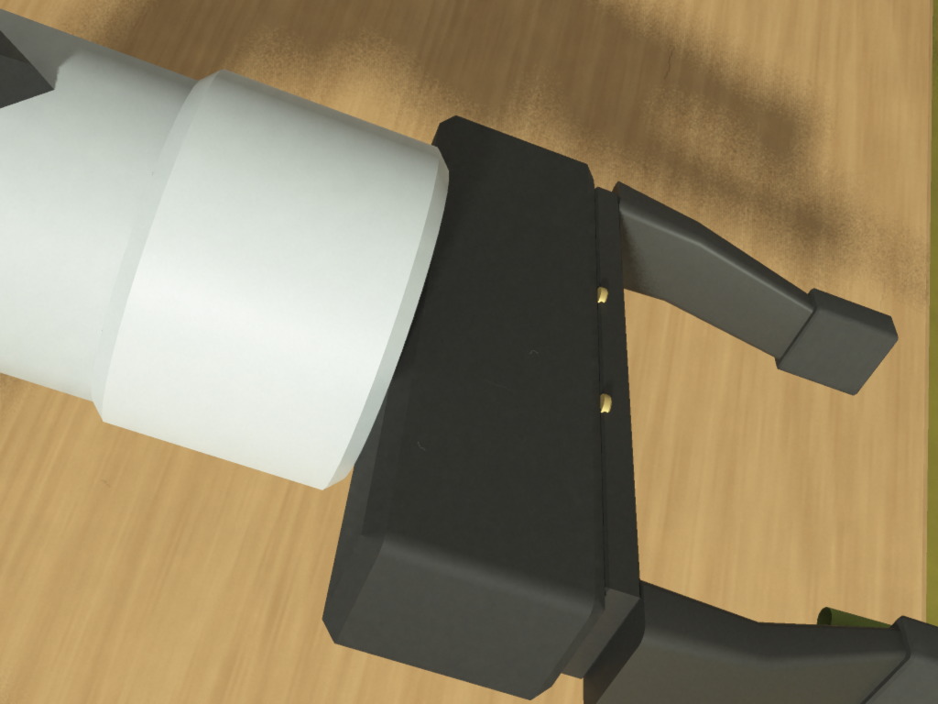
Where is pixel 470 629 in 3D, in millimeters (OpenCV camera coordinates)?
(0, 42, 181)

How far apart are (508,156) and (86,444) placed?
0.236 m

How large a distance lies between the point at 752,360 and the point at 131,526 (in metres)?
0.232

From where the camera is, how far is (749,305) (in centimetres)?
28.4

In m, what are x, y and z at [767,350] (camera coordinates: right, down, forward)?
(0.071, 0.000, 0.288)

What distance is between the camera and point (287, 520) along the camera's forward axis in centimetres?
41.9

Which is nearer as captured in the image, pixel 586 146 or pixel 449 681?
pixel 449 681

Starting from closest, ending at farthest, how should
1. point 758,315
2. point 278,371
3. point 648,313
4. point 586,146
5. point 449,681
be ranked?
1. point 278,371
2. point 758,315
3. point 449,681
4. point 648,313
5. point 586,146

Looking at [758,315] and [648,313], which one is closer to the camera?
[758,315]

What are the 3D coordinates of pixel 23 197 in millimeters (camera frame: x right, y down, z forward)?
(-70, -24, 190)

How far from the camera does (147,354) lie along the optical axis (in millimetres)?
196

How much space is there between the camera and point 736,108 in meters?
0.516

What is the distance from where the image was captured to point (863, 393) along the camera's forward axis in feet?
1.440

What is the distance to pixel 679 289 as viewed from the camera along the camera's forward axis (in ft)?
0.946

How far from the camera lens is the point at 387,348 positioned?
19.8 centimetres

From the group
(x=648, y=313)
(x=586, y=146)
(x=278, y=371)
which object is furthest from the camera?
(x=586, y=146)

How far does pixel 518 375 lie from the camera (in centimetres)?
21.1

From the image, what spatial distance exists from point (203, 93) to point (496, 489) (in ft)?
0.271

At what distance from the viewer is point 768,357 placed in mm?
448

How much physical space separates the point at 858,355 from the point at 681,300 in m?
0.043

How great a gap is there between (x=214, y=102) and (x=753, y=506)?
0.897ft

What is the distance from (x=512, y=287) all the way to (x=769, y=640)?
8.1 centimetres

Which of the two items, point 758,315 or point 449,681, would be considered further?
point 449,681
